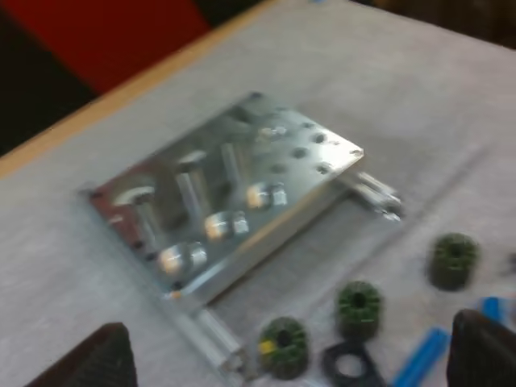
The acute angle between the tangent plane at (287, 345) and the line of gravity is 90°.
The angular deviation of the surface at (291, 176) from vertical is 89°.
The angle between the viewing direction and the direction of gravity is 44°.
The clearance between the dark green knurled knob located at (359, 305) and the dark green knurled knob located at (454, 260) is 0.057 m.
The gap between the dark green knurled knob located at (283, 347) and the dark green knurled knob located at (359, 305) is 0.031 m.
